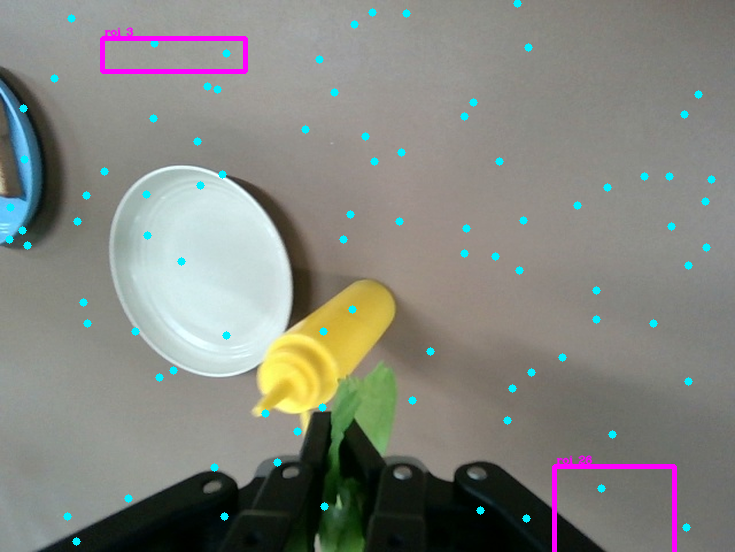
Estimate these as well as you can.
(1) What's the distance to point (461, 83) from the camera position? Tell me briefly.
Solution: 31.6 cm, roughly.
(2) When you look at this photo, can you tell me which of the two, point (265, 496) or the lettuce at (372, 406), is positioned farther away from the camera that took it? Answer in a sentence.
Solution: It's the lettuce at (372, 406).
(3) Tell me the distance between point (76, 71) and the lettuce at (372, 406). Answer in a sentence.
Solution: That's roughly 45.6 cm.
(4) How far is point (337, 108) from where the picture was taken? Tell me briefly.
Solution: Roughly 34.9 cm.
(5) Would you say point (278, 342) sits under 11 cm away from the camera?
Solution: no
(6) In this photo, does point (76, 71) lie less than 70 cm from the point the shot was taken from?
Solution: yes
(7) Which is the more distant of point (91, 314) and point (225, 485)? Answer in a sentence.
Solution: Point (91, 314) is further.
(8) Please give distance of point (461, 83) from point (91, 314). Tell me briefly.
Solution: ~45.4 cm
